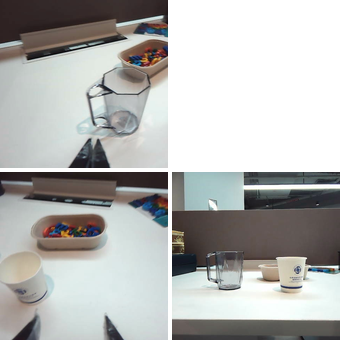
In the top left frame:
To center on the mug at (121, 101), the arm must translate right.
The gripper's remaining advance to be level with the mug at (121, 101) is 14.9 centimetres.
